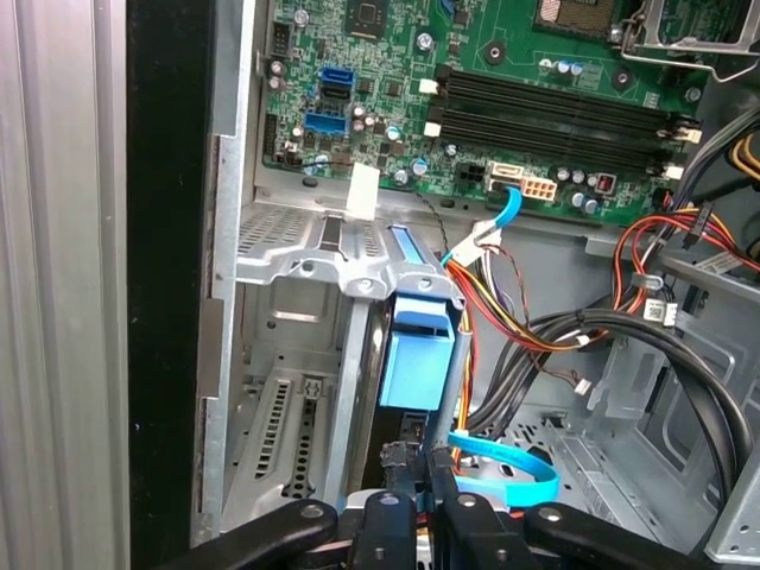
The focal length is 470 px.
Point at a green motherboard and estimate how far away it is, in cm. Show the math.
Location: (537, 94)
Opposite edges: (267, 83), (690, 118)
Size in pixels = sqrt((690 - 267)**2 + (118 - 83)**2) = 424 px
Actual size ~ 23.6 cm
Depth = focal length * actual size / size in pixels = 470 * 23.6 / 424 = 26.2 cm
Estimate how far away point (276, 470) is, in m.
0.226
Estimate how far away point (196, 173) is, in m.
0.116
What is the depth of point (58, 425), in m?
0.330
